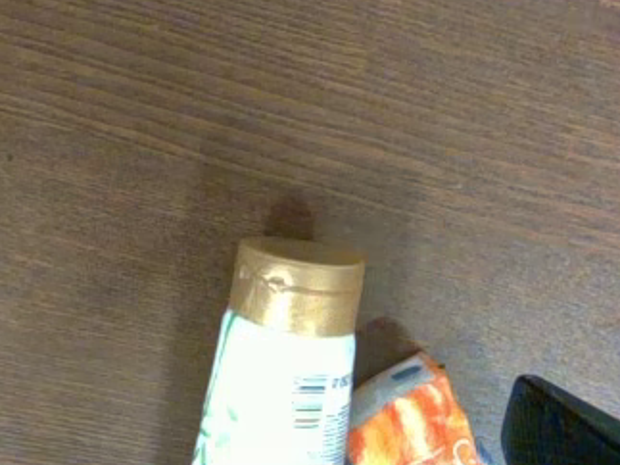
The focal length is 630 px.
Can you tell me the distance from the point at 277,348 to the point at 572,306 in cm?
14.6

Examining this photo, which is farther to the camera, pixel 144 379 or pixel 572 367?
pixel 572 367

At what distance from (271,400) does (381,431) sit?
0.185 feet

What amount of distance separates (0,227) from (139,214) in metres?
0.057

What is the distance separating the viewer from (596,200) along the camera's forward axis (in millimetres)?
292

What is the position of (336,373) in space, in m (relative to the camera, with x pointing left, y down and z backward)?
(-0.009, 0.050, -0.230)

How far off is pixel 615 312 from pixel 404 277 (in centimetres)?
9.8

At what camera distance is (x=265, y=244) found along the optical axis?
0.778 ft

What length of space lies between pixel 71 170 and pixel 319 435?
0.138 m

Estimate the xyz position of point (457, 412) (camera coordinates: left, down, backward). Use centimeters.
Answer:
(-5.7, 7.1, -26.7)

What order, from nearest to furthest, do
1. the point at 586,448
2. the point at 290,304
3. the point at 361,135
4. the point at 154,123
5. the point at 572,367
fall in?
the point at 586,448
the point at 290,304
the point at 154,123
the point at 361,135
the point at 572,367

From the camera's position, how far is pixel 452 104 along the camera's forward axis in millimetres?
271

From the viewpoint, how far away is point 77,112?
0.237 m

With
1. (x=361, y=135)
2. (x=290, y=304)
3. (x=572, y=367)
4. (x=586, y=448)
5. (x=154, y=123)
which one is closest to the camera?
(x=586, y=448)

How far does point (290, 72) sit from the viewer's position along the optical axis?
25.4 centimetres

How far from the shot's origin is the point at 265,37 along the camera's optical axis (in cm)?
25.0

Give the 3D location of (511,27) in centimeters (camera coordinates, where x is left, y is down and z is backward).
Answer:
(-8.3, -8.6, -27.2)

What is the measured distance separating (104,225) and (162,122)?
0.049 meters

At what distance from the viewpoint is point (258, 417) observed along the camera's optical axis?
0.738 ft

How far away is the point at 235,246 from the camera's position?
10.23 inches

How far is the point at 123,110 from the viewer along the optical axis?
24.1 centimetres

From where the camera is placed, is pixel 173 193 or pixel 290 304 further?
pixel 173 193

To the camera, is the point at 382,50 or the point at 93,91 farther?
the point at 382,50
